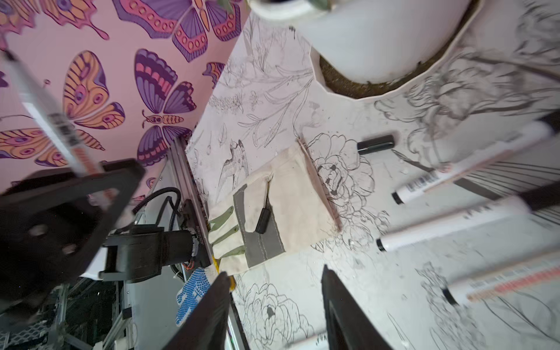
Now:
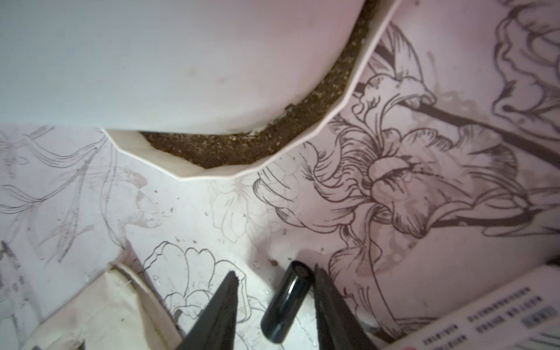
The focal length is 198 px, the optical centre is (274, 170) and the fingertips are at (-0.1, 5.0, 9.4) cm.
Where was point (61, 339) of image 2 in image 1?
[261, 176]
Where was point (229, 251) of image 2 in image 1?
[354, 135]
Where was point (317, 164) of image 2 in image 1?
[410, 90]
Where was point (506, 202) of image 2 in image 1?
[516, 98]
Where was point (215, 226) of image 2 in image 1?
[350, 124]
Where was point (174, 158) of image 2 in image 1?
[340, 95]
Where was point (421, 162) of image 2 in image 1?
[468, 83]
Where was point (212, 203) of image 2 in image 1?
[351, 113]
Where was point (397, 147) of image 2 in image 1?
[456, 77]
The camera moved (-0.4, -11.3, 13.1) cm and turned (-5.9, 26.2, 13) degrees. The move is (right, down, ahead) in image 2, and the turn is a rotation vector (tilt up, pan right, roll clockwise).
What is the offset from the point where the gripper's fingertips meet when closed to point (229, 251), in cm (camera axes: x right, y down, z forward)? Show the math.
Same point in image 1: (354, 135)
Lens distortion: small
Without the rotation = (354, 135) rotated by (5.9, -26.2, -13) degrees = (249, 110)
Shift in y = 110 - 251 = -141 px
Pixels from centre = 110 - 170 = -60 px
Depth = (focal length * move down - pixels from centre * move ahead) / shift = (198 * (-11.3) - (-60) * 13.1) / (-141) = (-2237.4 - (-786)) / (-141) = -1451.4 / (-141) = 10.3 cm
Right of the camera ≈ -2.4 cm
Down from the camera ≈ 4.0 cm
From the fingertips = (right, down, depth) - fingertips = (-2.4, 4.0, 10.3) - (-0.1, 5.0, 9.4) = (-2.3, -1.0, 0.9) cm
Between the fingers? maybe
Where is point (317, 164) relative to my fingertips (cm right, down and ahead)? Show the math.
Same point in image 1: (410, 90)
Lens distortion: small, but non-square pixels can throw off triangulation
Depth by eye ≈ 9.3 cm
Right of the camera = (x - centre x) * depth / focal length = (317 - 274) * 9.3 / 198 = 2.0 cm
Down from the camera = (y - centre y) * depth / focal length = (164 - 170) * 9.3 / 198 = -0.3 cm
From the fingertips = (right, down, depth) - fingertips = (2.0, -0.3, 9.3) - (-0.1, 5.0, 9.4) = (2.1, -5.3, -0.1) cm
Between the fingers? no
